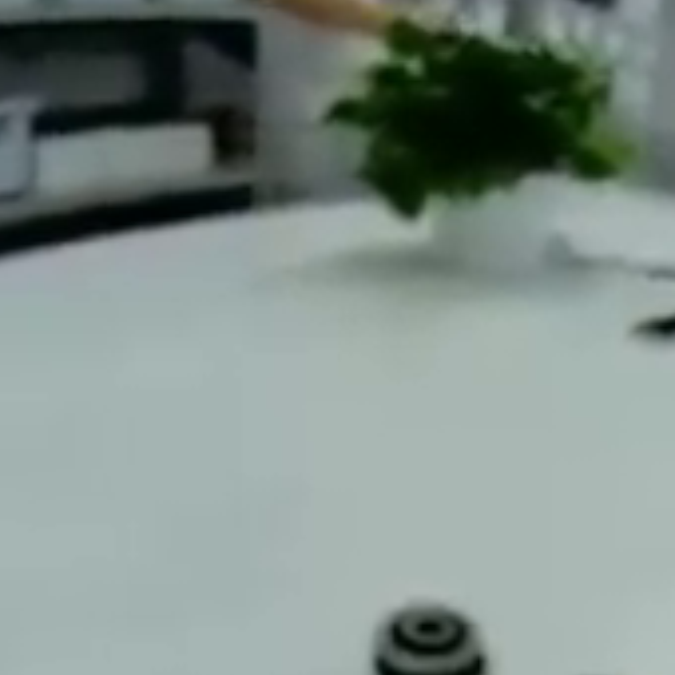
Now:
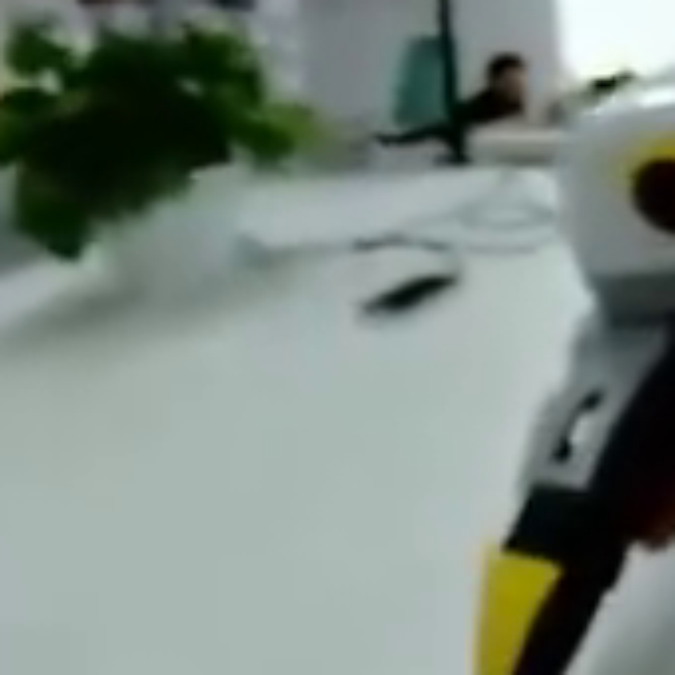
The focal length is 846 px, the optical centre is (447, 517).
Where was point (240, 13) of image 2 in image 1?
[598, 12]
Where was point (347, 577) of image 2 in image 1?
[556, 508]
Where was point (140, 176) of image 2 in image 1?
[480, 167]
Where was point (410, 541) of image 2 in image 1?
[607, 499]
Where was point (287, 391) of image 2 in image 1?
[557, 375]
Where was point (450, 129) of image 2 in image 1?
out of view
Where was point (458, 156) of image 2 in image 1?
out of view
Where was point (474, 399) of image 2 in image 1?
out of view
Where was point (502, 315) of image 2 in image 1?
out of view
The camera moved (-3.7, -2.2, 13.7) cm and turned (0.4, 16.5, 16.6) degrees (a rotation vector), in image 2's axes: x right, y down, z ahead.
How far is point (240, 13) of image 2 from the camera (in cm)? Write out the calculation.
In image 1: (598, 12)
Lens distortion: too large to triangulate
Estimated depth ≈ 367.4 cm
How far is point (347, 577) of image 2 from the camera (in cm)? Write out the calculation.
In image 1: (556, 508)
Lens distortion: small
With the camera's turn undone = (556, 508) rotated by (-0.4, -16.5, -16.6) degrees = (308, 518)
Disparity in y = 518 − 577 = -59 px
Pixels from centre = 518 − 517 = 1 px
Depth = (focal length × move down − pixels from centre × move ahead) ÷ disparity = (846 × (-2.2) − 1 × 13.7) ÷ (-59) = (-1861.2 − 13.7) ÷ (-59) = -1874.9 ÷ (-59) = 31.8 cm
